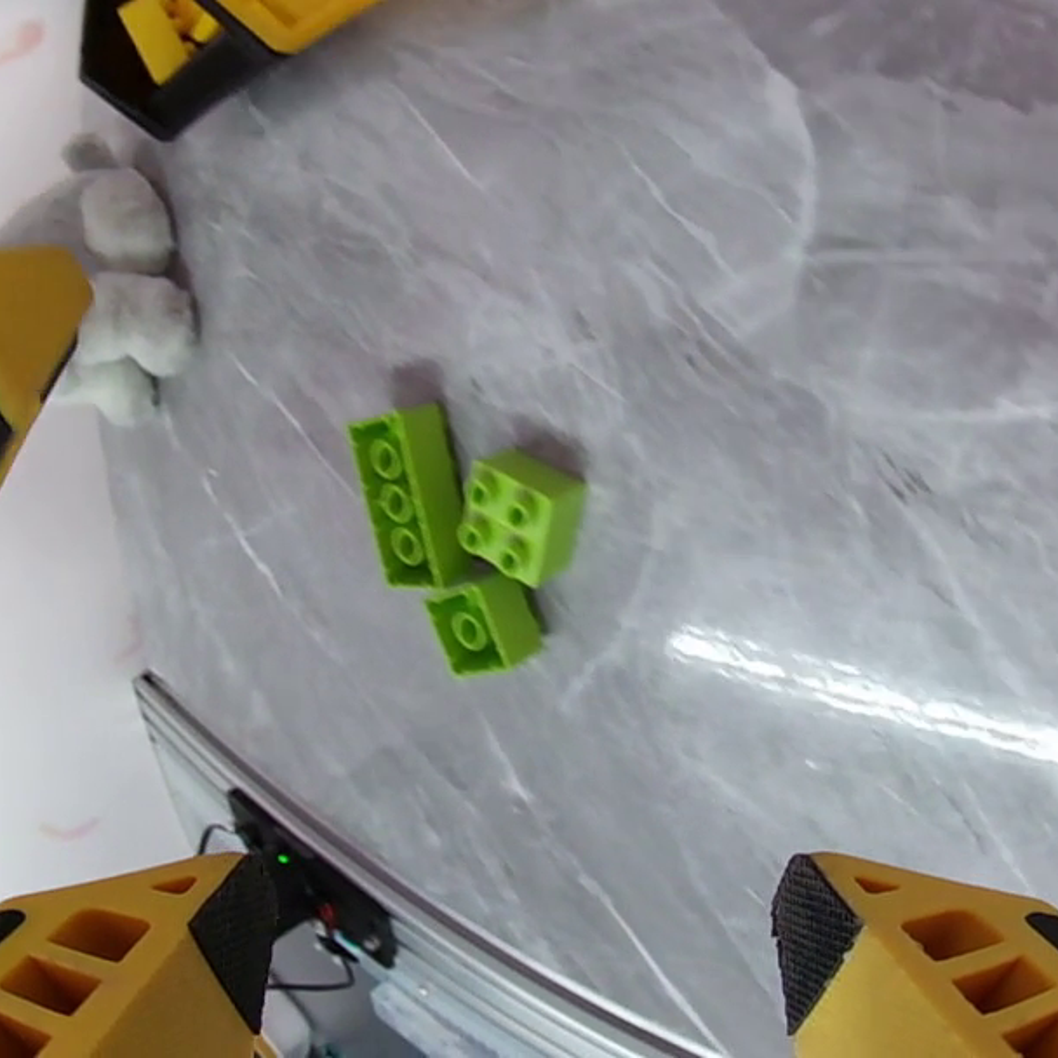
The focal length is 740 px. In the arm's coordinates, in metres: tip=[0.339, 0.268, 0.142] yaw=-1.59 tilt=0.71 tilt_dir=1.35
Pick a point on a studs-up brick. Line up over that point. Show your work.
Studs-up brick: pixel (526, 505)
Going straight down, the gripper lands at: (845, 586)
Gap right in the picture ~ -0.092 m
Gap up in the picture ~ 0.009 m
Picture right, in the arm's axes = (cos(yaw), sin(yaw)) = (cos(-1.59), sin(-1.59)) = (-0.019, -1.000)
Picture up, in the arm's axes = (-sin(yaw), cos(yaw)) = (1.000, -0.019)
Move = gap right * picture right + gap up * picture up = -0.092 * (-0.019, -1.000) + 0.009 * (1.000, -0.019) = (0.011, 0.092) m
New position = tip + move = (0.339, 0.268) + (0.011, 0.092) = (0.350, 0.360) m
Length of the move = sqrt(0.011**2 + 0.092**2) = 0.093 m
Lined up before the move (within 0.02 m)? 0.093 >= 0.02, so no
